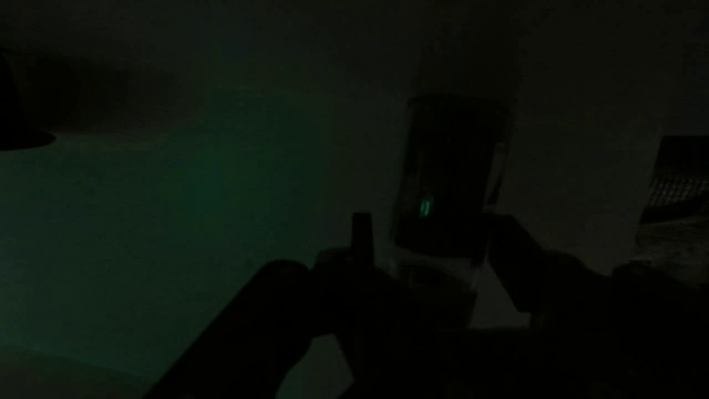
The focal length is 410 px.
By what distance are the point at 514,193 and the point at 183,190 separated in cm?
22.6

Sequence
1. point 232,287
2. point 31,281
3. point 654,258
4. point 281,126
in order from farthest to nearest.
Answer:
point 654,258, point 31,281, point 232,287, point 281,126

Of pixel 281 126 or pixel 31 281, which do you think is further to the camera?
pixel 31 281

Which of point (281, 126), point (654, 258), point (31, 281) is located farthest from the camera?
point (654, 258)

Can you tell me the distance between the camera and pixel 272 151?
0.907ft

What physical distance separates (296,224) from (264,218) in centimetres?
2.4

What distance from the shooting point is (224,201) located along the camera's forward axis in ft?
0.948

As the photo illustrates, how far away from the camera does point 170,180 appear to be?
0.293 m

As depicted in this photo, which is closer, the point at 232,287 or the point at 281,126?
the point at 281,126

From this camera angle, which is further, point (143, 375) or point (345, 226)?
point (143, 375)

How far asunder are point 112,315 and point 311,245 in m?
0.175

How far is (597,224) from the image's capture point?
0.248 metres

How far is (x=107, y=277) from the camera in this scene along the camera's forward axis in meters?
0.316

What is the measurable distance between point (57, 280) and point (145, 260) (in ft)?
0.274

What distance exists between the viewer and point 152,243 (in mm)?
304

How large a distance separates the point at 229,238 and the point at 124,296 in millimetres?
103

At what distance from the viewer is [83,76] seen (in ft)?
0.948

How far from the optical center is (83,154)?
30.2 centimetres

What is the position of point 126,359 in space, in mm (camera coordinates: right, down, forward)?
(-184, 126, 324)

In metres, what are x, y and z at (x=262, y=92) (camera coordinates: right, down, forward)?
(-0.063, -0.072, 0.270)

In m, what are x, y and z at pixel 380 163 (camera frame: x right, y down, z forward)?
(0.015, -0.025, 0.265)

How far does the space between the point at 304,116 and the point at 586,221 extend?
189mm

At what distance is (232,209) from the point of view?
0.947 ft
